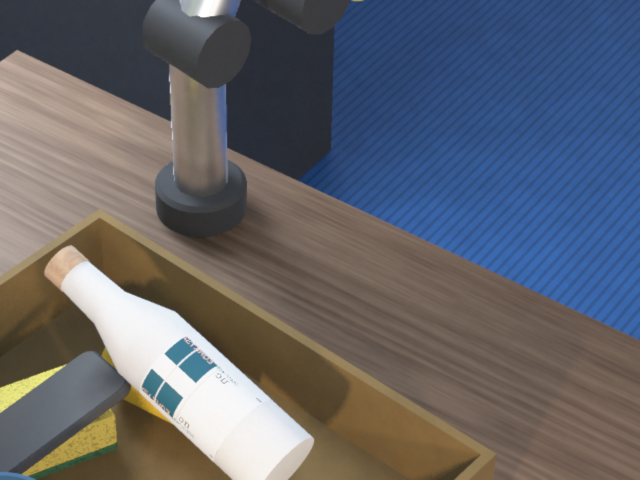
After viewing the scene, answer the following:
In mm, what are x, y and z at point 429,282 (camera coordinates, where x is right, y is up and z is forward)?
(92, -36, 1579)

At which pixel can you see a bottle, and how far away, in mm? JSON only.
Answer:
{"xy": [185, 376], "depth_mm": 1321}

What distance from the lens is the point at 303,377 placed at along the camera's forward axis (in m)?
1.439

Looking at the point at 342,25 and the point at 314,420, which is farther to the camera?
the point at 342,25

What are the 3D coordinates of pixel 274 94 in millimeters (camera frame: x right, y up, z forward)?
(-68, 218, 2824)

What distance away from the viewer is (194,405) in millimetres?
1316

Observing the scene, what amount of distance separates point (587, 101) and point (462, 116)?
21.9cm

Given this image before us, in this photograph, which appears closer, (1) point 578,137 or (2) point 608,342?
(2) point 608,342

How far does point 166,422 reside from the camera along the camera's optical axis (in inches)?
57.12

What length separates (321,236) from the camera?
1.620 metres

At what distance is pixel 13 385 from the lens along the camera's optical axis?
1428 millimetres

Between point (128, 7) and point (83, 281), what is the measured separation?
126.5 cm

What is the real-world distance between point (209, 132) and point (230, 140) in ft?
3.972

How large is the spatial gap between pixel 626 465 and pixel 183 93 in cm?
46.1

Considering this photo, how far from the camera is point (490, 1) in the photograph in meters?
3.395

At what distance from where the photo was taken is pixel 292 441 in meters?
1.304

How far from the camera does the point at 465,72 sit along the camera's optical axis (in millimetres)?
3233

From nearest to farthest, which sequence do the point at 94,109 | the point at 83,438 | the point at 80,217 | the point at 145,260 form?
the point at 83,438
the point at 145,260
the point at 80,217
the point at 94,109
